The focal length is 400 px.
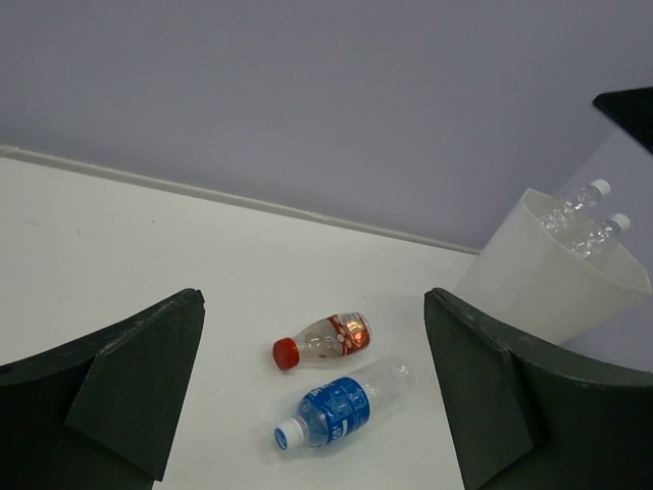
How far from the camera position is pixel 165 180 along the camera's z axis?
0.73 m

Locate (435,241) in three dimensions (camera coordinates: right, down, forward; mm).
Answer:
(263, -23, 995)

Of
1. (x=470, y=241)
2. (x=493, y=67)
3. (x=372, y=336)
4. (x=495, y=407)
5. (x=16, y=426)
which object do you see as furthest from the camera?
(x=470, y=241)

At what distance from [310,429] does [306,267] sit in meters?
0.31

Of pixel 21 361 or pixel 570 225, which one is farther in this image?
pixel 570 225

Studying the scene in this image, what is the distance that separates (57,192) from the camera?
591 mm

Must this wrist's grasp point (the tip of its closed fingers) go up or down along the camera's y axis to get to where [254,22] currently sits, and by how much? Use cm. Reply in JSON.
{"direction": "up", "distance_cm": 35.1}

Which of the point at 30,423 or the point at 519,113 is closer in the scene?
the point at 30,423

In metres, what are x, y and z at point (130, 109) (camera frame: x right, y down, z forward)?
(-0.317, -0.224, 0.630)

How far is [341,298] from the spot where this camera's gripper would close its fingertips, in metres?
0.54

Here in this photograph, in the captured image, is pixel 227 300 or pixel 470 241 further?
pixel 470 241

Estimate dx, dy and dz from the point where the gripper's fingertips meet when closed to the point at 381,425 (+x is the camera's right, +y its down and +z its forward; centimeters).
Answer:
(7.6, 22.0, 38.8)

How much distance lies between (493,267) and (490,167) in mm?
369

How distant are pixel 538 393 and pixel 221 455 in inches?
16.97

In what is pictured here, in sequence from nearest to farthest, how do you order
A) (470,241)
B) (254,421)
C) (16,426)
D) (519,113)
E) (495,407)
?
1. (16,426)
2. (495,407)
3. (254,421)
4. (519,113)
5. (470,241)

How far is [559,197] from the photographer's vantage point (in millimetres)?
974

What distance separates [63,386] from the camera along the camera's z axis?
0.07 meters

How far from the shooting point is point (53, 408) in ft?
0.23

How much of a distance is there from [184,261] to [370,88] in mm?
427

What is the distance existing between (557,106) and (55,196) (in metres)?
0.92

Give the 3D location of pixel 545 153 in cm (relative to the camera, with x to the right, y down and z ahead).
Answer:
(48.3, -21.7, 88.6)

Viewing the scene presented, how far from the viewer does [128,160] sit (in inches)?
27.08

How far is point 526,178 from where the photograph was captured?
3.045 ft

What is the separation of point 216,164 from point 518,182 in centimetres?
68.3

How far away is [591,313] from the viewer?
53.1cm

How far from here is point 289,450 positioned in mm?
459

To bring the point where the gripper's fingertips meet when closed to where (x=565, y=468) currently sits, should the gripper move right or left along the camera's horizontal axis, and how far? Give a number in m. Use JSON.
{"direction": "right", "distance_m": 0.046}
